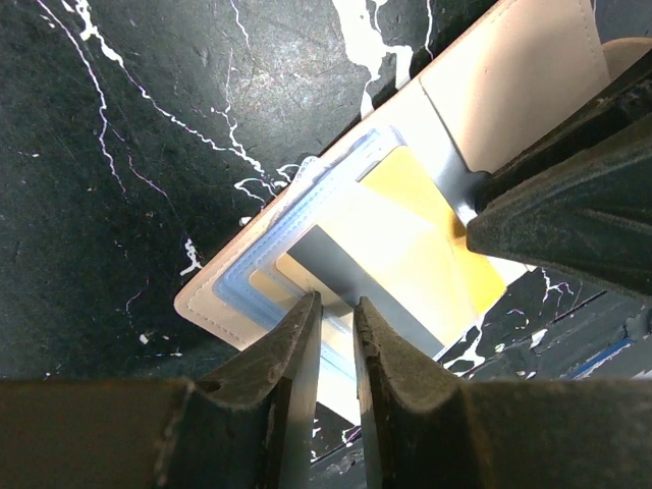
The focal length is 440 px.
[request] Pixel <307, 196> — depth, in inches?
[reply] around 5.4 inches
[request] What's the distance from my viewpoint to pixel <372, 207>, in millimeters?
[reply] around 145 millimeters
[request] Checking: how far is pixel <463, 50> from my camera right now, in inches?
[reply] around 5.2 inches
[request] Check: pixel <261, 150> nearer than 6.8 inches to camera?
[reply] yes
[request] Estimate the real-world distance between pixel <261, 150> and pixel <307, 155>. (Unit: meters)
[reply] around 0.014 meters
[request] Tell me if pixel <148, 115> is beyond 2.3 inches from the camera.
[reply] yes
